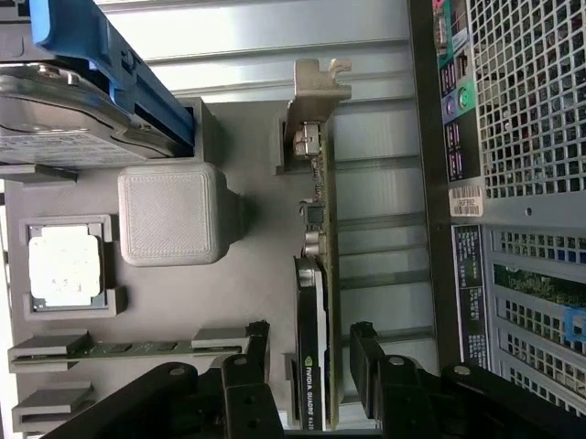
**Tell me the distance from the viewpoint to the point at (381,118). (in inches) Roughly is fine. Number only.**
10

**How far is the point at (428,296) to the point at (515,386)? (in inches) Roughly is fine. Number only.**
6

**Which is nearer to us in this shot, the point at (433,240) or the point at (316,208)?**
point at (316,208)

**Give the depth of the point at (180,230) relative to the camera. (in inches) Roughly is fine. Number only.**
4

